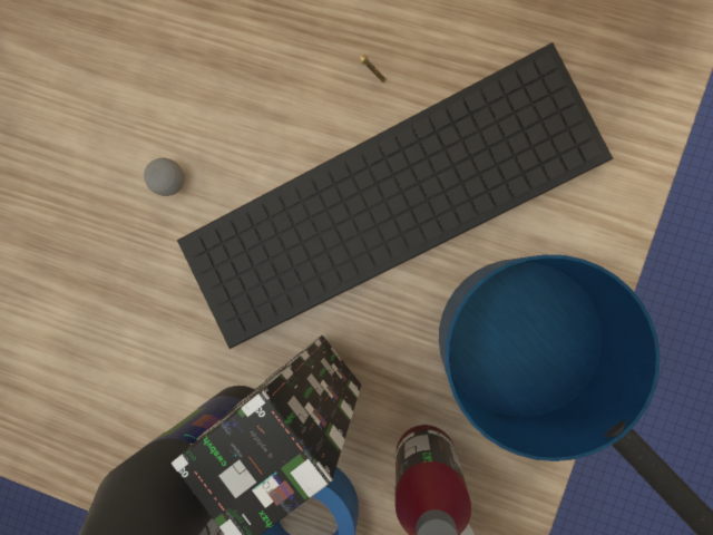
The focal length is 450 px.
[request] Of the two, the ball at (164,176) and the bottle at (430,484), which is closest to the camera?
[reply] The bottle, I think.
[request] What distance separates the pot at (559,367) from the camera?
[reply] 459 millimeters from the camera.
[request] Does the point at (260,203) or the point at (651,307) sit farther from the camera?
[reply] Looks like the point at (651,307).
[request] From where this photo was taken, how far away is the keyboard at (396,196)?
[reply] Estimated at 460 millimeters.
